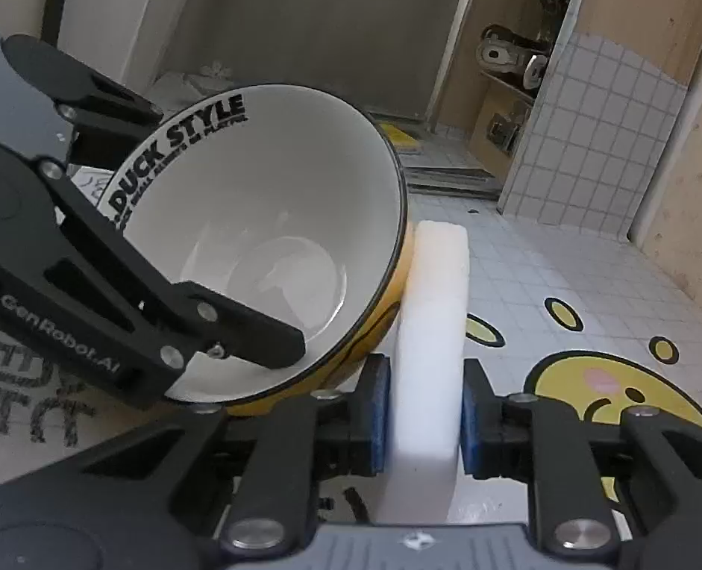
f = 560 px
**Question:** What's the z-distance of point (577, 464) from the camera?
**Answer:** 0.070 m

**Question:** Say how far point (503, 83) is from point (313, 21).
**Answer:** 0.205 m

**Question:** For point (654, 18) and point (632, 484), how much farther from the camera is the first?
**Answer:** 0.274 m

